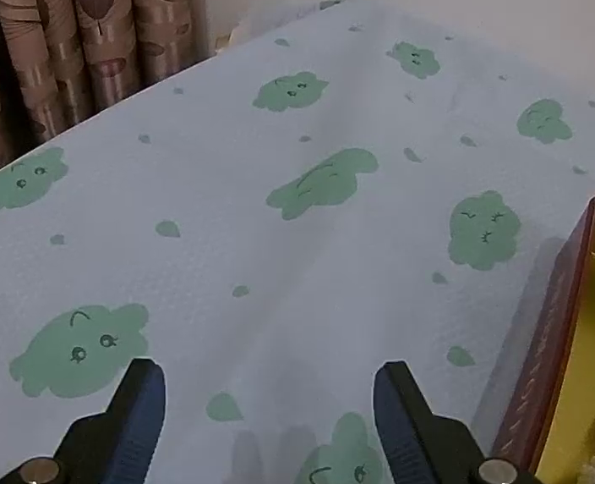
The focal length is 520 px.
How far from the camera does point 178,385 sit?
0.201 meters

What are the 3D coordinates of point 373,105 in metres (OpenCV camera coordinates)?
(0.055, -0.098, 0.365)

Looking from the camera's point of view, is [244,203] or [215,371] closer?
[215,371]

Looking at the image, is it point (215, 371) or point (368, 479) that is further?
point (215, 371)

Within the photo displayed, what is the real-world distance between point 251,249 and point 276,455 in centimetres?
11.2

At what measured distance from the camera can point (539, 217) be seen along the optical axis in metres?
0.305

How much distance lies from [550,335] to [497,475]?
15.0cm

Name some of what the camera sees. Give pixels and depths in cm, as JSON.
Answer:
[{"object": "table", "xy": [242, 239], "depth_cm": 26.5}]

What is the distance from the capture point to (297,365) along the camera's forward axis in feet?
0.705

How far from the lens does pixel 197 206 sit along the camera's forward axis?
280mm

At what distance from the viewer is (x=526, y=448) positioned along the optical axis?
154 mm

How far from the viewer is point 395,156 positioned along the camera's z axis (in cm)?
32.3

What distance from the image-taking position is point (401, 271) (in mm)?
262

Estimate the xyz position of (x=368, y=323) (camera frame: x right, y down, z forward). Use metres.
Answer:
(0.033, 0.038, 0.238)

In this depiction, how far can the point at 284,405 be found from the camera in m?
0.198

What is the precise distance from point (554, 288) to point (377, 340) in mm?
100

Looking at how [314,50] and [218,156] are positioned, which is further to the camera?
[314,50]

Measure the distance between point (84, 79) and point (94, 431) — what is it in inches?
26.12
